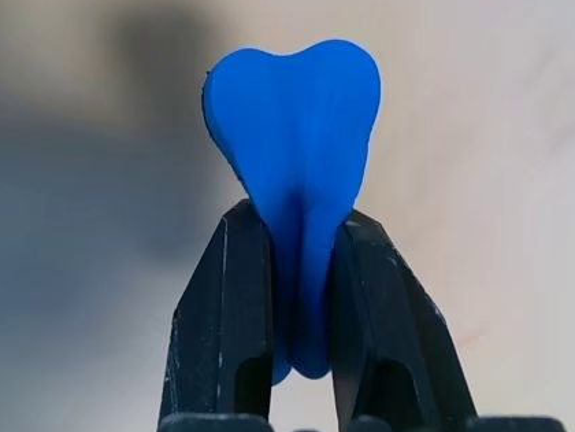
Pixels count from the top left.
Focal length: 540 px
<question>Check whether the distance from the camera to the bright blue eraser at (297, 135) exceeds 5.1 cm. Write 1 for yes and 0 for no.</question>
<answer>1</answer>
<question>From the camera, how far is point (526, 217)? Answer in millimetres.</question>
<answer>179 mm</answer>
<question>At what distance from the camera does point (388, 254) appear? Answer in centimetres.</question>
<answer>10.1 cm</answer>
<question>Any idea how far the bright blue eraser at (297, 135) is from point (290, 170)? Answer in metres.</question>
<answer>0.007 m</answer>
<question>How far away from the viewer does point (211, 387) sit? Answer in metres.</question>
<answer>0.074 m</answer>
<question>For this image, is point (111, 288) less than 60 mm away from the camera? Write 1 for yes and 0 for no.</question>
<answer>0</answer>
